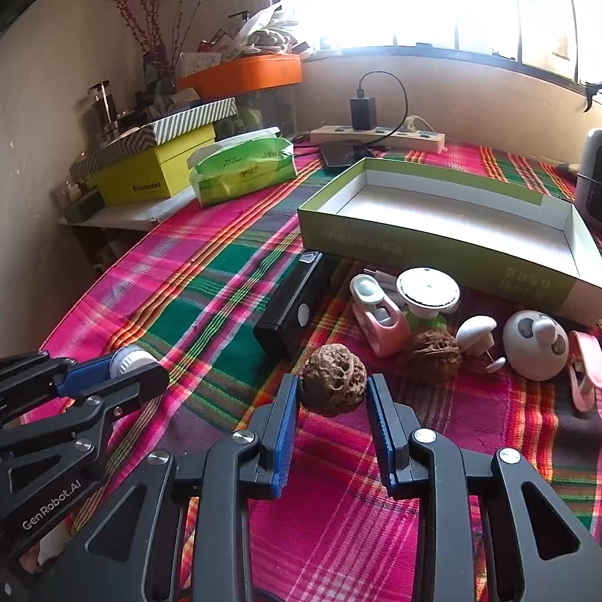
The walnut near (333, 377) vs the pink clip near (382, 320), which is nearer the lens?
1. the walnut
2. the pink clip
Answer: 1.
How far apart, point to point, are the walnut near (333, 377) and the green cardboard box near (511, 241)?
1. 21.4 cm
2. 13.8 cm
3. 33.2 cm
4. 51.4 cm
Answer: 1.
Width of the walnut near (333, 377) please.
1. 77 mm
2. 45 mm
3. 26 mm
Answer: 3.
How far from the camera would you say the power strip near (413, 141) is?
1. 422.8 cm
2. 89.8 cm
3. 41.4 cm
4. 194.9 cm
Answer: 3.
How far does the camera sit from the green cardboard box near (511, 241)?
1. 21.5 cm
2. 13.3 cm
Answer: 1.
